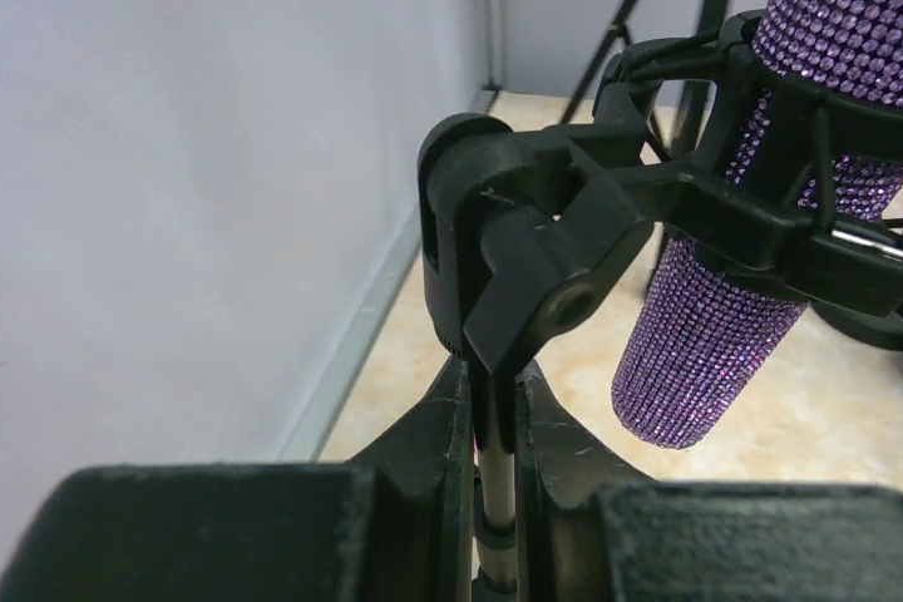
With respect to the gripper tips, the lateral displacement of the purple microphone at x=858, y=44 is 59 millimeters right.
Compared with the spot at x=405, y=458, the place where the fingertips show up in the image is higher.
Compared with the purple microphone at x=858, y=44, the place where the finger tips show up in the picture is lower.
